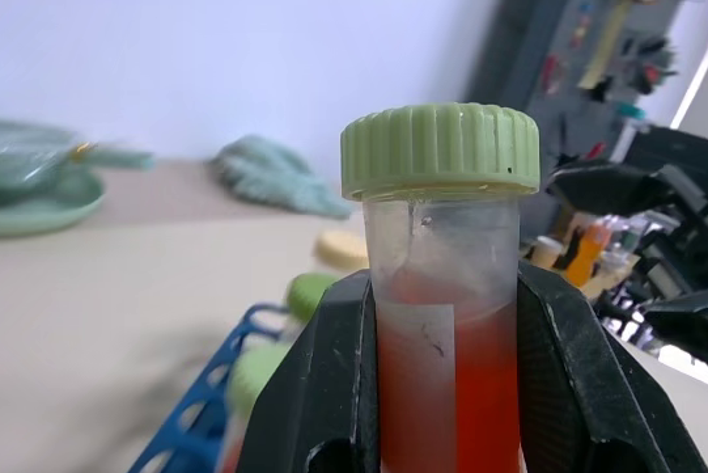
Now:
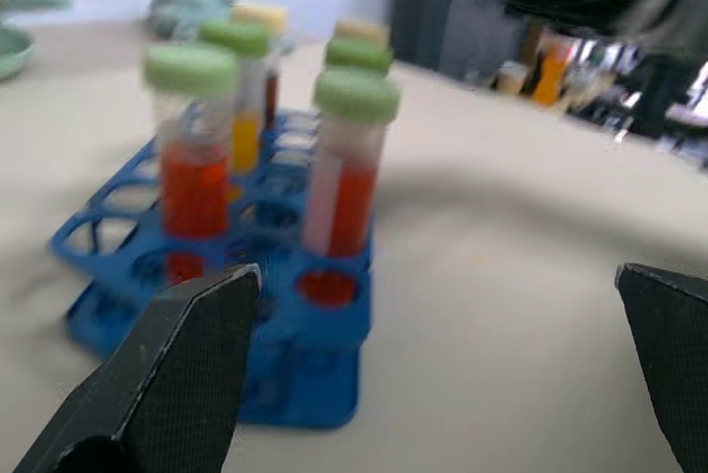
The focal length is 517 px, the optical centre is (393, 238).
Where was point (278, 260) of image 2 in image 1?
out of view
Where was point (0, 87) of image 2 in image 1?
[63, 235]
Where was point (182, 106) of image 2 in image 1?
hidden
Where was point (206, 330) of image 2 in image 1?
on the gripper
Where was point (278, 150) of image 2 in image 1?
hidden
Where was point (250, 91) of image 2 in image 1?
hidden
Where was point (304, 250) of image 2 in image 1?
out of view
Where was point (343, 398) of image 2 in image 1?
out of view
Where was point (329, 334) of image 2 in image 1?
out of view
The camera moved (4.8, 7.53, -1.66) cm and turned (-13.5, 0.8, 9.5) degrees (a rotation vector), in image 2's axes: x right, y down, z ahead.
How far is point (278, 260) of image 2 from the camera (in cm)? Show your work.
Match in image 1: out of view, so can't triangulate
Depth by eye ≈ 22.4 cm
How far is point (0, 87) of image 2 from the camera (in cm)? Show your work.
Match in image 1: (63, 235)
Lens distortion: too large to triangulate
Depth by eye ≈ 43.4 cm
